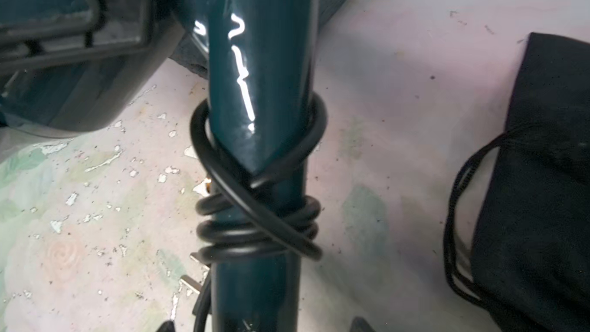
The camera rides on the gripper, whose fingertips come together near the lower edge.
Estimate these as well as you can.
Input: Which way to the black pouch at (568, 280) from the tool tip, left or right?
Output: Hmm, right.
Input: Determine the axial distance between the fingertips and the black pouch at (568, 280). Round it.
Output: Around 0.02 m forward.
